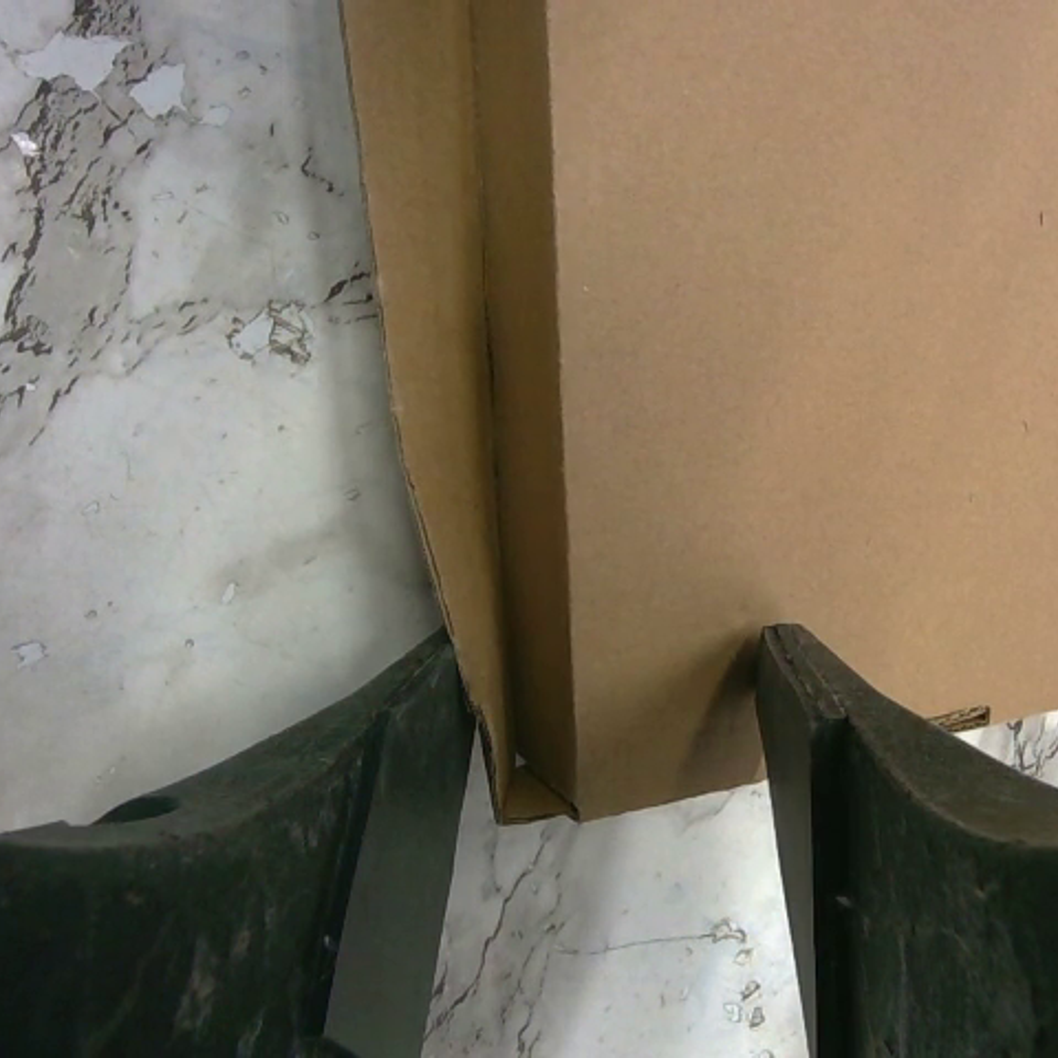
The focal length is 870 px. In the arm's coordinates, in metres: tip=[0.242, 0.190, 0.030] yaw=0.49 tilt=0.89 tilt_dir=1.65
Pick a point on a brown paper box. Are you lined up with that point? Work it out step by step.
Brown paper box: pixel (752, 276)
Spot straight below the gripper: (616, 639)
Offset right in the picture ≈ 0.019 m
Offset up in the picture ≈ 0.060 m
Picture right, in the arm's axes = (cos(yaw), sin(yaw)) = (cos(0.49), sin(0.49)) = (0.882, 0.471)
Picture up, in the arm's axes = (-sin(yaw), cos(yaw)) = (-0.471, 0.882)
Move = offset right * picture right + offset up * picture up = 0.019 * (0.882, 0.471) + 0.060 * (-0.471, 0.882) = (-0.012, 0.062) m
Target = tip + move = (0.242, 0.190) + (-0.012, 0.062) = (0.230, 0.252) m
Distance to move = sqrt((-0.012)^2 + 0.062^2) = 0.063 m
Lined up (within 0.02 m)? 0.063 >= 0.02, so no
